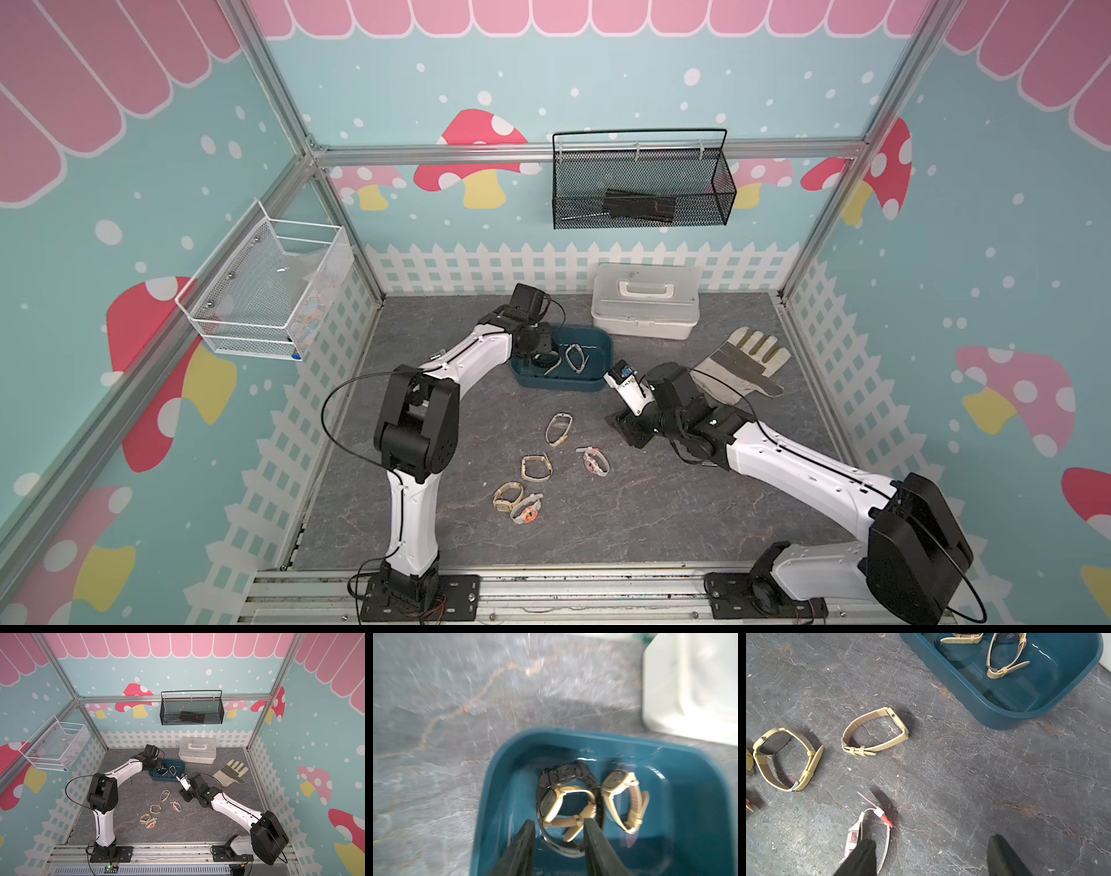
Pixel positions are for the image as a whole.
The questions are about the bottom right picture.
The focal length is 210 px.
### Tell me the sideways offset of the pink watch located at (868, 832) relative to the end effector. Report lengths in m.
0.068 metres left.

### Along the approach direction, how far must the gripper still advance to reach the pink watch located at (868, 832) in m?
0.094 metres.

